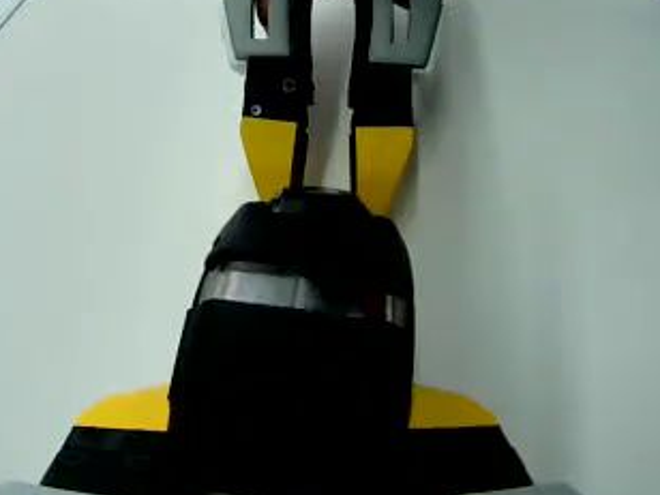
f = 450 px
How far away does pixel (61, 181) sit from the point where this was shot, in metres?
Approximately 0.18m.
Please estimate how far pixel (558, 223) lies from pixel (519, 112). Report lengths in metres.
Approximately 0.07m.
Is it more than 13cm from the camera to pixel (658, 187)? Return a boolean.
True
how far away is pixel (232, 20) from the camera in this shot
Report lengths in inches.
Approximately 6in.
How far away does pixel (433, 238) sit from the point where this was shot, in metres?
Approximately 0.18m.
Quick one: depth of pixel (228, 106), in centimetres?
Approximately 21cm.
